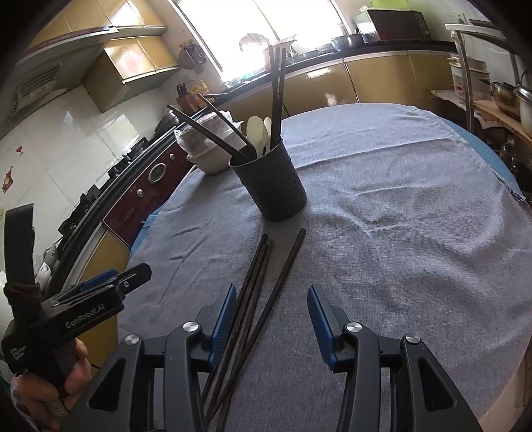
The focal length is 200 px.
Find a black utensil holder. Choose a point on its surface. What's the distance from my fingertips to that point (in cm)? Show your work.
Where the fingertips would meet: pixel (270, 290), depth ≈ 12.9 cm
Black utensil holder: pixel (270, 179), depth ≈ 24.6 cm
Ahead = object depth − fingertip depth = 24.6 − 12.9 = 11.7 cm
Right of the fingertips ≈ 0.0 cm
Down from the fingertips ≈ -10.5 cm
Total distance = √(ahead² + right² + down²) = √(11.7² + 0.0² + (-10.5)²) = 15.7 cm
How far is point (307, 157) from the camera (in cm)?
38.6
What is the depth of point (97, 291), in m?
0.102
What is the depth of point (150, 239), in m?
0.479
